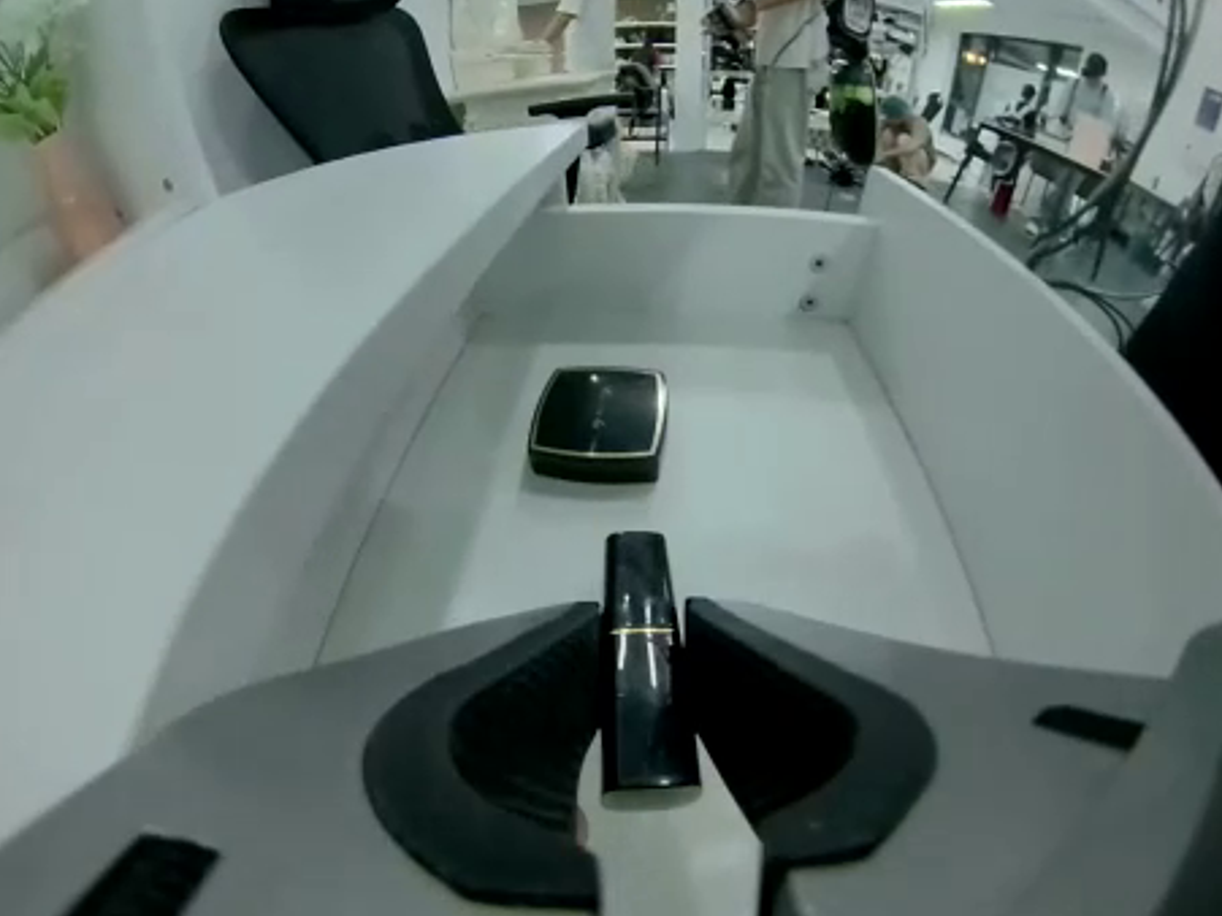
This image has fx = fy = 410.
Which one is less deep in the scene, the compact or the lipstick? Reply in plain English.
Of the lipstick and the compact, the one nearer the lens is the lipstick.
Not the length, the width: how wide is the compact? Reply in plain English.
Measured across, the compact comes to 2.6 inches.
